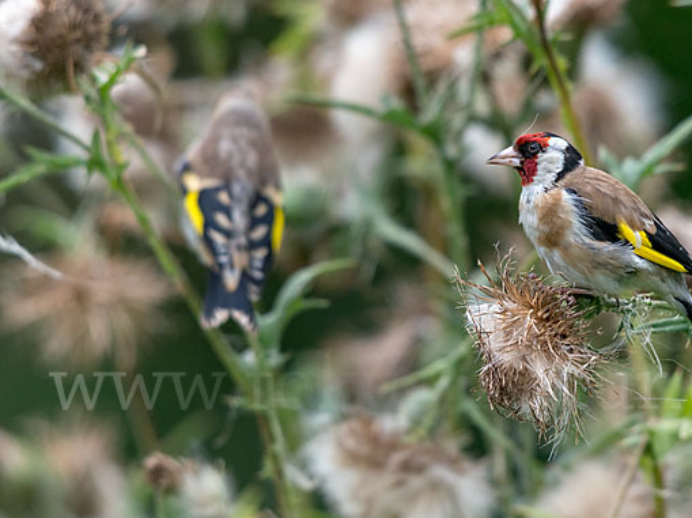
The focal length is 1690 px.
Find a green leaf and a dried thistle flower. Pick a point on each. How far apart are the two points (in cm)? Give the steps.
Green leaf: at (384, 114), depth ≈ 74.0 cm
Dried thistle flower: at (530, 348), depth ≈ 61.1 cm
Gap across the image ≈ 11.1 cm
Depth gap = 74.0 - 61.1 = 12.9 cm
Distance = sqrt(gap across the image^2 + depth gap^2) = sqrt(11.1^2 + 12.9^2) = 17.0 cm
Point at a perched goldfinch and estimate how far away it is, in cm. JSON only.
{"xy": [598, 230], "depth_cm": 64.1}
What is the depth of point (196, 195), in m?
0.877
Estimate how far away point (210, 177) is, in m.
0.891
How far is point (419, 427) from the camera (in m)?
0.827
